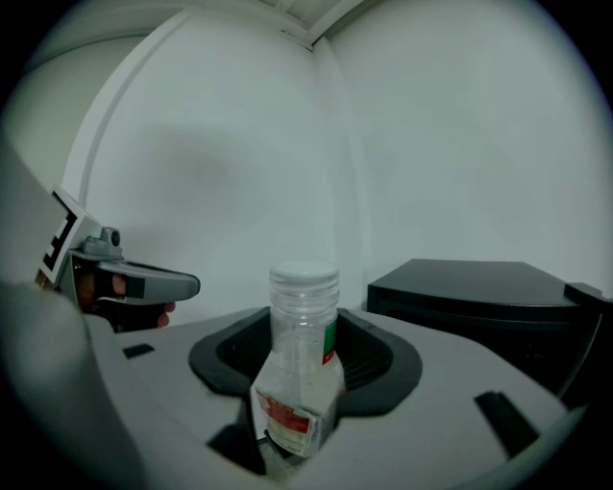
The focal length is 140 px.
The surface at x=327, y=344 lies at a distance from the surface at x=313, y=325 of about 1.7 centimetres.
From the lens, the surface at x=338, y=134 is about 58.4 centimetres away.
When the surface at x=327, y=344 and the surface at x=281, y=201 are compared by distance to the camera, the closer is the surface at x=327, y=344.
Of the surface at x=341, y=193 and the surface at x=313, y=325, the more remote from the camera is the surface at x=341, y=193.
